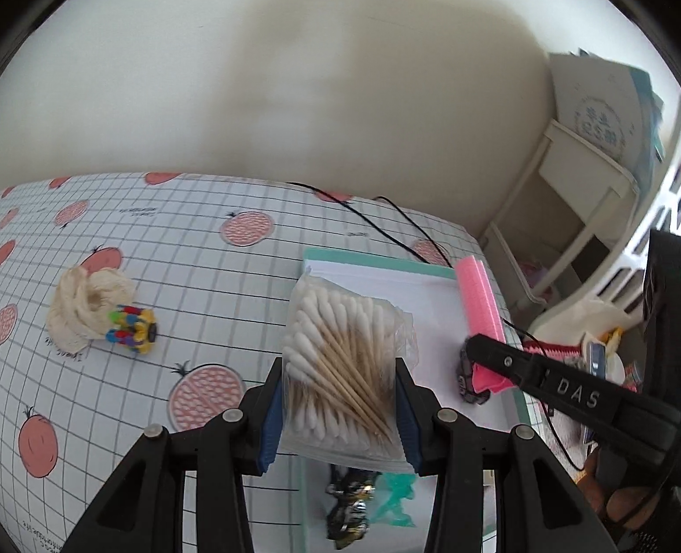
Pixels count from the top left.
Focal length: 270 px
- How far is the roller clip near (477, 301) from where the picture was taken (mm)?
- about 179mm
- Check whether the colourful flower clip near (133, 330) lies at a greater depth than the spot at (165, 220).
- nope
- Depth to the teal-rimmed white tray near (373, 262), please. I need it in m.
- about 0.299m
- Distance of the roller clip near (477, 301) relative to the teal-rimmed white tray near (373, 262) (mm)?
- about 140mm
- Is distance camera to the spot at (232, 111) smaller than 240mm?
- nope
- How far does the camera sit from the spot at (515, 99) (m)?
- about 0.335m
